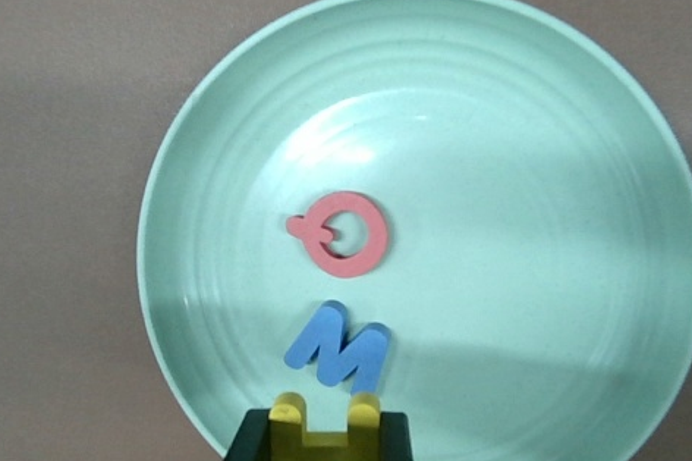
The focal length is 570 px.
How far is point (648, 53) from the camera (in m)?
0.199
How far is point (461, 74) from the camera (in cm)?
20.0
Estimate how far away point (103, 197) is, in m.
0.239
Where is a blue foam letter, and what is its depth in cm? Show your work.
Pixel: (318, 342)
Edges: (303, 329), (382, 369)
Apparent span = sqrt((382 - 303)**2 + (369 - 329)**2) = 89 px
Physical span ~ 3.5 cm
Depth = focal length * physical span / apparent span = 570 * 3.5 / 89 = 22.4 cm
